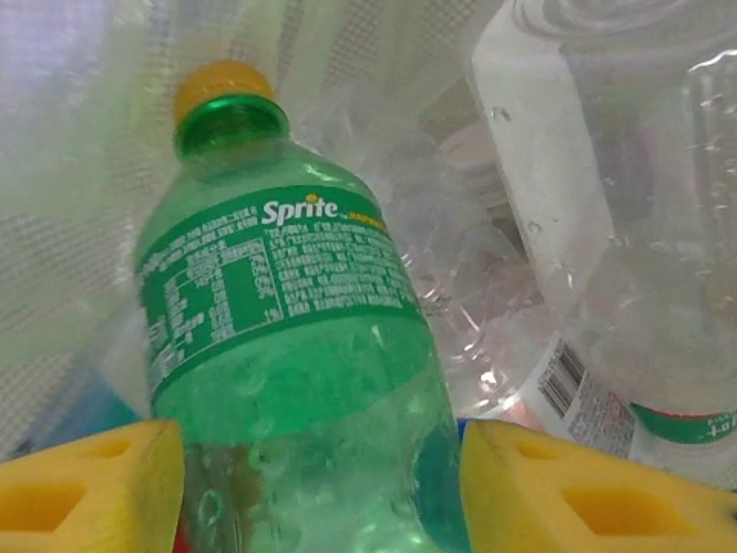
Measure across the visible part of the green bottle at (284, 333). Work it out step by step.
True span: about 5.4 cm
Endpoints: (149, 350), (425, 317)
Span in the image = sqrt((425 - 149)^2 + (350 - 317)^2) = 278 px
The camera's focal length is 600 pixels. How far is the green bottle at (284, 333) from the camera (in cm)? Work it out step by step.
Depth = focal length * true span / span in the image = 600 * 5.4 / 278 = 11.7 cm
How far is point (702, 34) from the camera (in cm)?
10.5
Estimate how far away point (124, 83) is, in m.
0.151
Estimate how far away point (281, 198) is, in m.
0.121
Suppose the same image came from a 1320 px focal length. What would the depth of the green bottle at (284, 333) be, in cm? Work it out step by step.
Depth = focal length * true span / span in the image = 1320 * 5.4 / 278 = 25.6 cm
